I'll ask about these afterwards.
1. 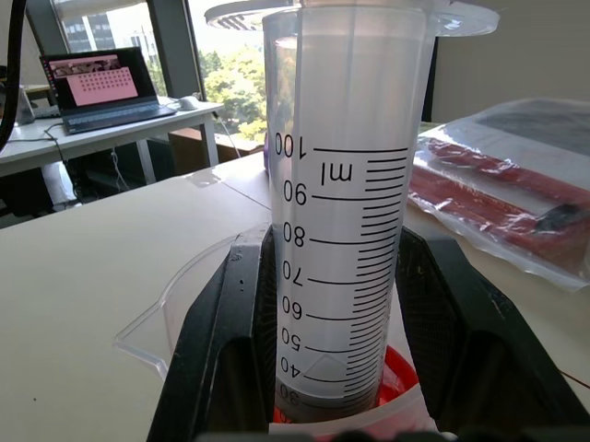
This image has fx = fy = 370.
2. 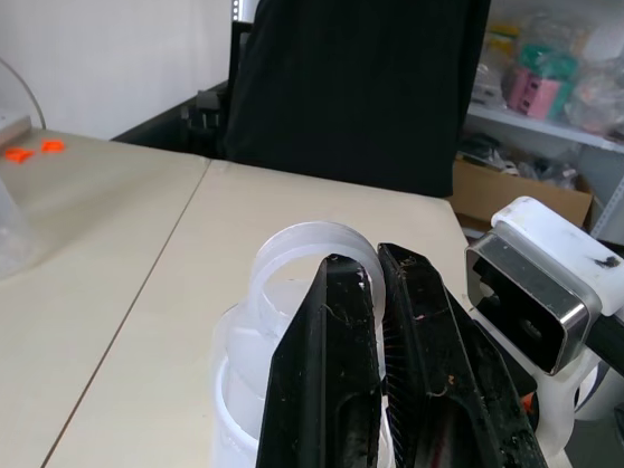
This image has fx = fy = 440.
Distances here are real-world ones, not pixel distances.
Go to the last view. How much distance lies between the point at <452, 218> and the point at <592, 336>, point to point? 0.589 meters.
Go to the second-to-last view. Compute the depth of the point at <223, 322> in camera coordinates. 0.062 meters.
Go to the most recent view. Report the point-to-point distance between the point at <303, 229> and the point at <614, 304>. 0.094 meters.
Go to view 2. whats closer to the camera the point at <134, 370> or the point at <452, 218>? The point at <134, 370>.
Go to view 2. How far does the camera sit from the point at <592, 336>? 0.129 meters.
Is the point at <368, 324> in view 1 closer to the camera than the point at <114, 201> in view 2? Yes.
